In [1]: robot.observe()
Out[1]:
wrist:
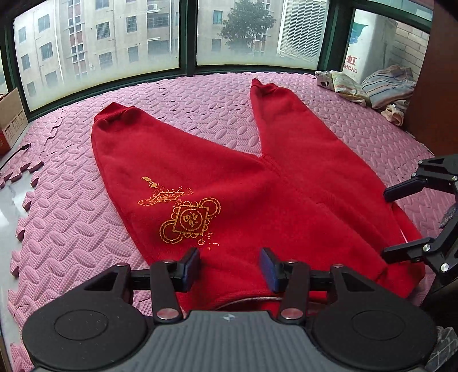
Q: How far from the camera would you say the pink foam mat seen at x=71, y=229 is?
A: ~18.7 centimeters.
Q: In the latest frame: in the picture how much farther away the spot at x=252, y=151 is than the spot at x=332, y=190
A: ~8.3 centimeters.
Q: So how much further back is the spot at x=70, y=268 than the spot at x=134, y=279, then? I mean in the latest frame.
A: ~6.6 centimeters.
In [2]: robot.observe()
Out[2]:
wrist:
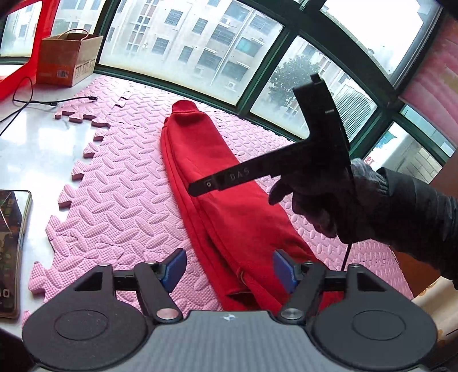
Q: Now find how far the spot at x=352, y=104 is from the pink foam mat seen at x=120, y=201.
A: ~100.1 centimeters.
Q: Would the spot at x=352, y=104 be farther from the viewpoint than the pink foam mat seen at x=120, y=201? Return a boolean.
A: True
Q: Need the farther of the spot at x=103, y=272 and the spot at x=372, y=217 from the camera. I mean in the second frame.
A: The spot at x=372, y=217.
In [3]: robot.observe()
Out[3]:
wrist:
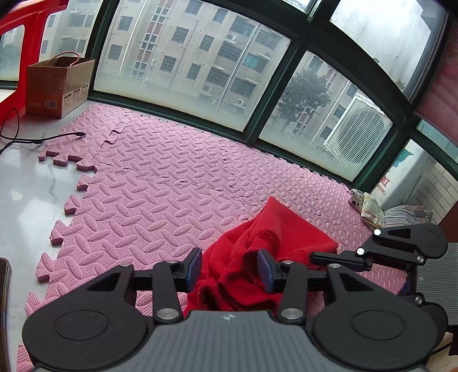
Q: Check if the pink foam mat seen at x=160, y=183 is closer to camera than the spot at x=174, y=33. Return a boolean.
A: True
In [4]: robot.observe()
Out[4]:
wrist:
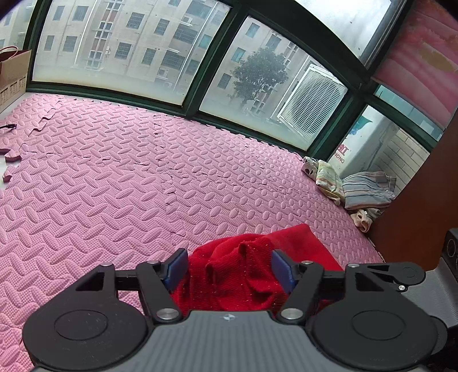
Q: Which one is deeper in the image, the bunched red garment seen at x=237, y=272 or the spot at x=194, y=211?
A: The spot at x=194, y=211.
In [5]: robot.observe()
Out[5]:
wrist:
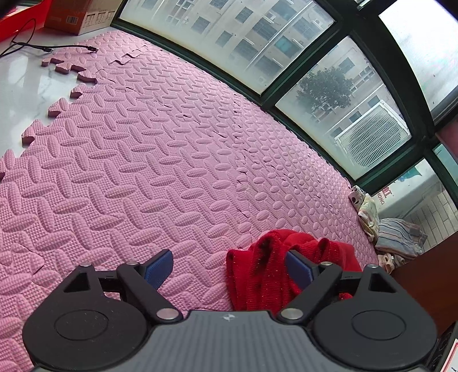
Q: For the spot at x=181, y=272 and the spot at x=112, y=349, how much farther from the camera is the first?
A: ~14.6 centimeters.
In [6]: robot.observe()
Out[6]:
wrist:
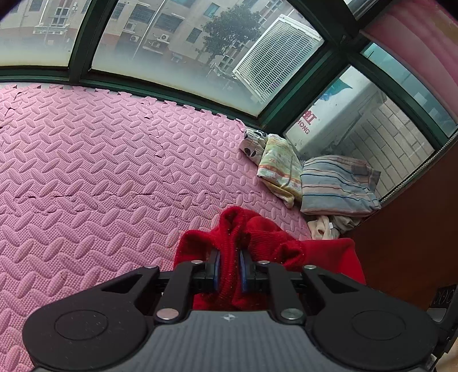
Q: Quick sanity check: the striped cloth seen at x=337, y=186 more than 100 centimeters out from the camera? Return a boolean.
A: False
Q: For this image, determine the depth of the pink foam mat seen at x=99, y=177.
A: ~24.7 centimeters.
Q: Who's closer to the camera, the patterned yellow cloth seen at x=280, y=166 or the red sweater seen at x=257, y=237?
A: The red sweater.
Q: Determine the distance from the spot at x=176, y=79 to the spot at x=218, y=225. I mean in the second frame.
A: ~63.7 centimeters.
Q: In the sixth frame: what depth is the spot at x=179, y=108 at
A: ~47.5 centimeters.
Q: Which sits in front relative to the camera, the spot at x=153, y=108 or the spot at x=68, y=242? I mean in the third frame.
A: The spot at x=68, y=242.
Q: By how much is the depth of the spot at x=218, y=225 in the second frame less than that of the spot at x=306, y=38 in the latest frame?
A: 20.6 centimeters.
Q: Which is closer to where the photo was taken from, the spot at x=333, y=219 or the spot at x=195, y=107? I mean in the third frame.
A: The spot at x=333, y=219.
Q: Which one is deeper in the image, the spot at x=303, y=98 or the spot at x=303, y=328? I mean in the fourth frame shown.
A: The spot at x=303, y=98.
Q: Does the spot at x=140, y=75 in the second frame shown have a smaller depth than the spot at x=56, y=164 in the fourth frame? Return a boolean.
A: False
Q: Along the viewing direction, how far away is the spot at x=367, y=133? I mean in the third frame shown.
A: ~76.6 centimeters.
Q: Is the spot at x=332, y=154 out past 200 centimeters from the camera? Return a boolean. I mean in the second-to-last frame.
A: False
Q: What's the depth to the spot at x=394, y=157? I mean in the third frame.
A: ~78.6 centimeters.
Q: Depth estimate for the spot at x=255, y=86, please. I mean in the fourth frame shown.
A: ~67.0 centimeters.
